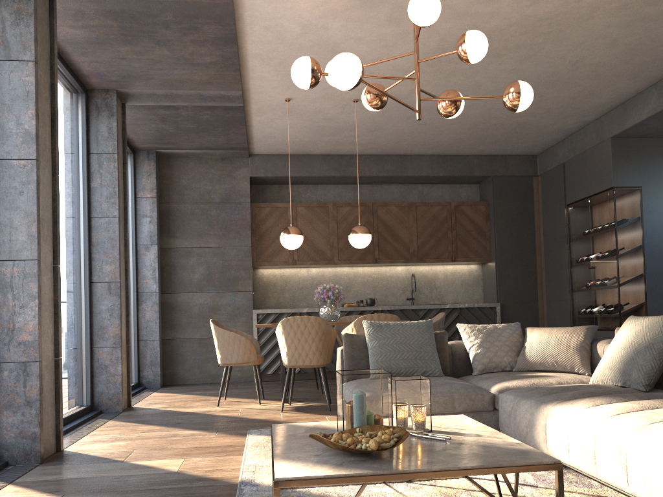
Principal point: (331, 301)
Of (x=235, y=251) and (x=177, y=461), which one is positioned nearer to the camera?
(x=177, y=461)

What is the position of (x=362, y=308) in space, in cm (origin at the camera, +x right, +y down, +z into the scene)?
(41, 10, 770)

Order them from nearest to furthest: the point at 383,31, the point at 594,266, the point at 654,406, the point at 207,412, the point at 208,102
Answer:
the point at 654,406
the point at 383,31
the point at 207,412
the point at 208,102
the point at 594,266

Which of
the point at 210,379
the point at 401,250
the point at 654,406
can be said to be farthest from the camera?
the point at 401,250

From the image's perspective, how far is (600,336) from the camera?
676 centimetres

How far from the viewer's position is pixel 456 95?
387 centimetres

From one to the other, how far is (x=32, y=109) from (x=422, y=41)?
3011 millimetres

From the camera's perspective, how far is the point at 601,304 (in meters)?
6.75

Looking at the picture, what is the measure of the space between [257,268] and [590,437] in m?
6.15

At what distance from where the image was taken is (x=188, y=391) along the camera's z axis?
6758 mm

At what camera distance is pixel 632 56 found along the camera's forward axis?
16.7ft

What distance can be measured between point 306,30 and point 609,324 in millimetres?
4670

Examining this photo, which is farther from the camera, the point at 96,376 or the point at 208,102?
the point at 208,102

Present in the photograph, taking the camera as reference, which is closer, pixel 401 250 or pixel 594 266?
pixel 594 266

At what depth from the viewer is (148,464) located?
3.27 metres

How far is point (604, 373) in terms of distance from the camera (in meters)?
3.26

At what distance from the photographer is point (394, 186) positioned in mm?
8422

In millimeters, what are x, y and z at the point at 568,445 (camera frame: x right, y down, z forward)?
(1089, 666, 2631)

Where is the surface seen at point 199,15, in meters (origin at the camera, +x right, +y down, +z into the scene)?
(-0.95, -2.05, 4.11)

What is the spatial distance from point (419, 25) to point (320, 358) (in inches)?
108

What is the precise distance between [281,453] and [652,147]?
20.7ft

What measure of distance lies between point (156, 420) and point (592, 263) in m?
5.74

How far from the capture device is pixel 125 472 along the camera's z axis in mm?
3103
